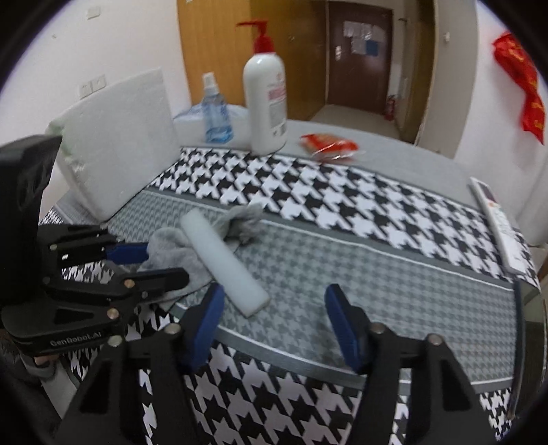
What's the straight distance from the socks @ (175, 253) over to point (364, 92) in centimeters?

376.8

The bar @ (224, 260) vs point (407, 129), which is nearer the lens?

bar @ (224, 260)

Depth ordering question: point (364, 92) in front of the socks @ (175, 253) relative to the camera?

no

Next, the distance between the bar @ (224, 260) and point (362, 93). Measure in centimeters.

375.0

